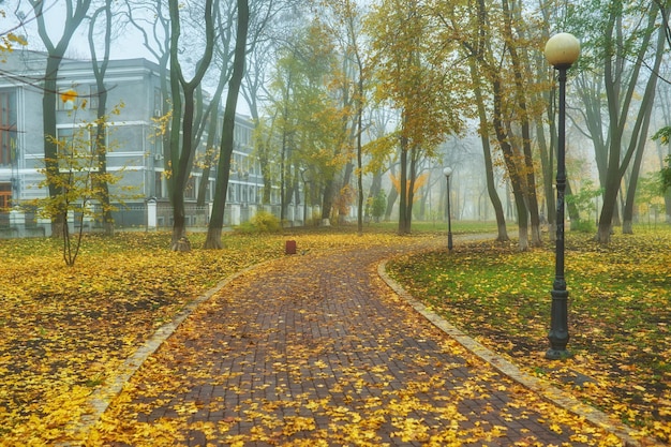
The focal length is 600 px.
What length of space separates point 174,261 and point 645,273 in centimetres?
1246

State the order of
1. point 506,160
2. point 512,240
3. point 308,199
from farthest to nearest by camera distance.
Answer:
point 308,199
point 512,240
point 506,160

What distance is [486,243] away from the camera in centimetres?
2550

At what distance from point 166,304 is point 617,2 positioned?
14185 mm

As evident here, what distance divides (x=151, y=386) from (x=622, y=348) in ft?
18.4

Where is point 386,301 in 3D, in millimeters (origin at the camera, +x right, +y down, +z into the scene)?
(945, 1453, 11227)

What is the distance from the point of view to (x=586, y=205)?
34312 millimetres

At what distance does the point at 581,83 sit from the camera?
3259 centimetres

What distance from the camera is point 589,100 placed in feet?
107

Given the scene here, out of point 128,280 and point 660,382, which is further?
point 128,280

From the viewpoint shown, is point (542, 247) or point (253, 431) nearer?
point (253, 431)

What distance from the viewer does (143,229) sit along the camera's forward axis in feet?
115

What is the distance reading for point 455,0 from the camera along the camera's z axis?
17.4 meters

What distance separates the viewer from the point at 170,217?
38.9 meters

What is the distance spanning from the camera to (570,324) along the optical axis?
29.4ft

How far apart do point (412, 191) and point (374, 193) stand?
67.4ft

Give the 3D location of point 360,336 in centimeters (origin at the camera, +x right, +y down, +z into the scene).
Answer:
(35, 156, 841)

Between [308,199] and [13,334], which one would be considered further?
[308,199]

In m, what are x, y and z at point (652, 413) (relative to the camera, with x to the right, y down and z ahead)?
(2.74, 1.64, 5.23)

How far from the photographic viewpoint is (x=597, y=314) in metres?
9.58

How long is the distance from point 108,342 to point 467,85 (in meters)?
13.0

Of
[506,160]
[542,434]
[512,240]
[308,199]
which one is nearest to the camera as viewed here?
[542,434]

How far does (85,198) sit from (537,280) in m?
11.0
